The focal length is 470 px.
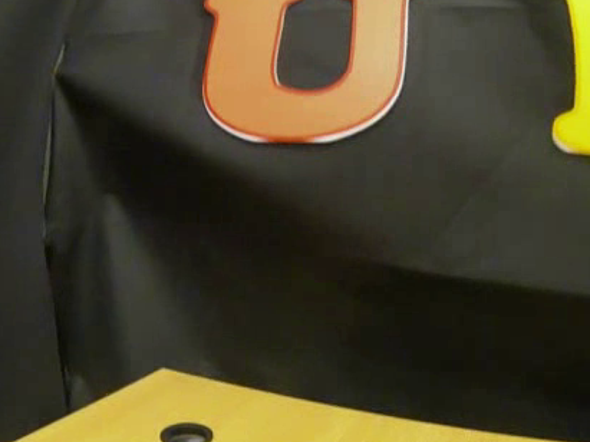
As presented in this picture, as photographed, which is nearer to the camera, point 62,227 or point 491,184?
point 491,184

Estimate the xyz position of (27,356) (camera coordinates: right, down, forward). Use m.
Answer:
(-0.441, 0.229, 0.630)

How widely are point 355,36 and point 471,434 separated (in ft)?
1.696

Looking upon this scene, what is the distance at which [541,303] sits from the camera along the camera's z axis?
411 mm

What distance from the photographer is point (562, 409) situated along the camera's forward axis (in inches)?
15.94

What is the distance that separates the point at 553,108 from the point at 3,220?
739 millimetres

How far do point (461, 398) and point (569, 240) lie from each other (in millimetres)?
233

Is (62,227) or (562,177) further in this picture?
(62,227)

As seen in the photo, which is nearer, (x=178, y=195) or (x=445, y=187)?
(x=445, y=187)

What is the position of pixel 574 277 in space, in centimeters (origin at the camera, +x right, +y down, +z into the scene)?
(27.6, 5.2, 39.2)

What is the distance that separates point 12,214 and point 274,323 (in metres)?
0.451

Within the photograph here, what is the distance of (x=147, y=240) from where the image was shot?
63.8 centimetres

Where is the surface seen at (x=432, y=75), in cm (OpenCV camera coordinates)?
(14.3, -18.2, 45.6)

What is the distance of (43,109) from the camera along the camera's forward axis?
655 mm

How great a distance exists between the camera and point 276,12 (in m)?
0.539

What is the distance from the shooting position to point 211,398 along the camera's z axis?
1.639 feet

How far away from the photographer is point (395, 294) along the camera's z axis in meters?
0.485

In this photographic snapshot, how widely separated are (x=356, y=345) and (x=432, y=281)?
5.02 inches

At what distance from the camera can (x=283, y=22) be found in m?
0.534

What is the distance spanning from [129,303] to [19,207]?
251 mm

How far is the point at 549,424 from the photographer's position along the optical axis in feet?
1.350
